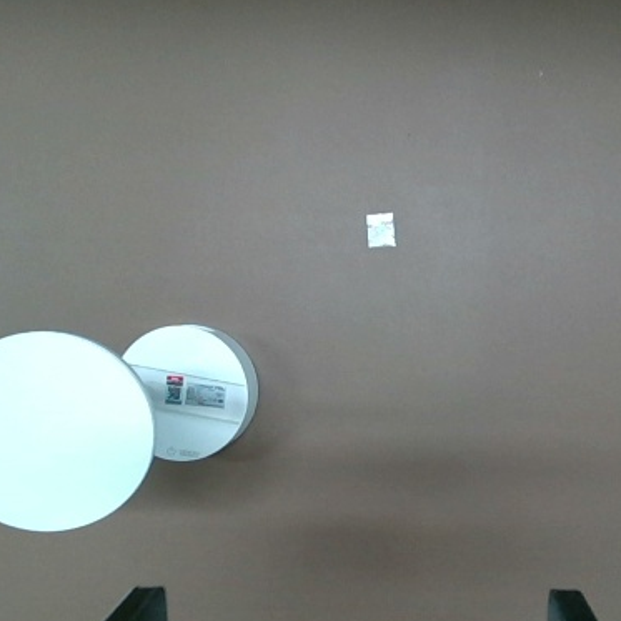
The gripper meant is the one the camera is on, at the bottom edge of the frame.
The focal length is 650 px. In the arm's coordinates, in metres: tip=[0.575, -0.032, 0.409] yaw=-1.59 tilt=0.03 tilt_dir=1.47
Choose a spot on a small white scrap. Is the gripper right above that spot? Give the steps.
Small white scrap: pixel (382, 223)
Going straight down, the gripper lands at: (401, 389)
Error right in the picture ≈ -0.015 m
Error up in the picture ≈ 0.148 m
Picture right, in the arm's axes = (cos(yaw), sin(yaw)) = (cos(-1.59), sin(-1.59)) = (-0.019, -1.000)
Picture up, in the arm's axes = (-sin(yaw), cos(yaw)) = (1.000, -0.019)
Move = error right × picture right + error up × picture up = -0.015 × (-0.019, -1.000) + 0.148 × (1.000, -0.019) = (0.148, 0.012) m
New position = tip + move = (0.575, -0.032) + (0.148, 0.012) = (0.723, -0.020) m
Length of the move = √(0.148² + 0.012²) = 0.148 m
Lined up (within 0.02 m)? 0.148 ≥ 0.02, so no
